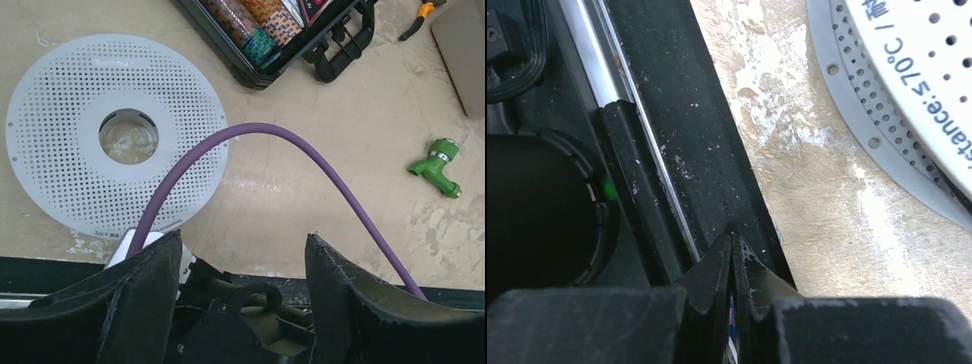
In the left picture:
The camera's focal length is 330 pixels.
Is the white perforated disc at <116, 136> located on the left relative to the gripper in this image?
Yes.

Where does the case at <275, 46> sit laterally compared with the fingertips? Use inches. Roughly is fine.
Roughly 1 in right.

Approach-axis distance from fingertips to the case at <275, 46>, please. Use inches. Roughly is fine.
Roughly 13 in ahead of the tips.

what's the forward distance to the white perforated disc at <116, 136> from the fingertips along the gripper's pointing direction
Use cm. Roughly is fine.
The white perforated disc at <116, 136> is 21 cm ahead.

